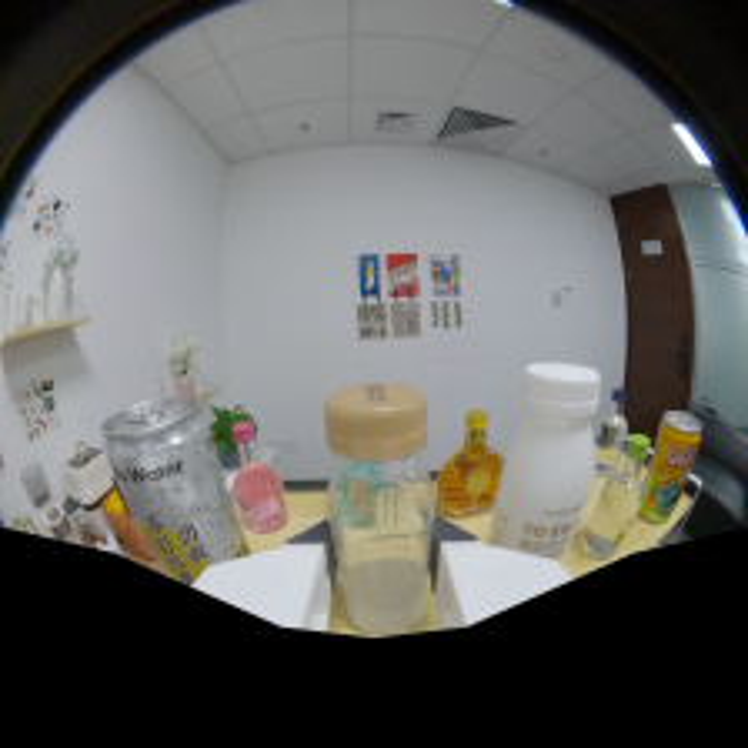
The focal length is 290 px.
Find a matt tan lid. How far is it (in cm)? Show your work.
Pixel: (365, 422)
Edges: (325, 422), (425, 422)
Size in the image = 425 - 325 = 100 px
True size ~ 3.0 cm
Distance = focal length * true size / size in the image = 290 * 3.0 / 100 = 8.7 cm
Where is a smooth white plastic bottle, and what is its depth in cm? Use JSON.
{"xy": [549, 472], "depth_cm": 10.6}
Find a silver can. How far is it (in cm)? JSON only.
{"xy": [161, 452], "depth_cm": 8.3}
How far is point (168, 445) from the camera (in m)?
0.09
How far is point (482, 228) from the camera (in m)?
1.80
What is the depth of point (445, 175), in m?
1.71
